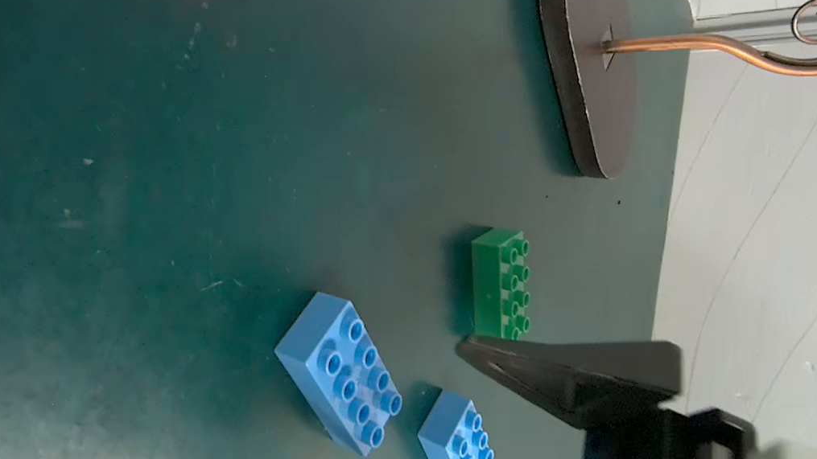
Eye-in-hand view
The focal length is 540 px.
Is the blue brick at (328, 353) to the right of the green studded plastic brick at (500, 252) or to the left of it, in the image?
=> Left.
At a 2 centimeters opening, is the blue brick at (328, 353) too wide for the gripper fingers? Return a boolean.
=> True
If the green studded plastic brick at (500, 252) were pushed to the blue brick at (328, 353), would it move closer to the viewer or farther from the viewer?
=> Closer.
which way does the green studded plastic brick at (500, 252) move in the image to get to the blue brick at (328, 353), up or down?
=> Down.
